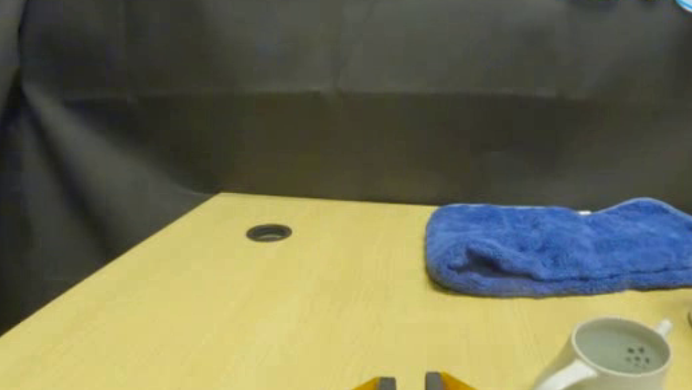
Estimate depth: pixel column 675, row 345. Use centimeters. 26.9 centimeters.
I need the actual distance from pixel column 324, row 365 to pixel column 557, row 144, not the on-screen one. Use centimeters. 51.0 centimeters.
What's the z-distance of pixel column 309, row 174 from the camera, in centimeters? 67.1 centimeters.
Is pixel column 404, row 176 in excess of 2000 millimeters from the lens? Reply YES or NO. NO.
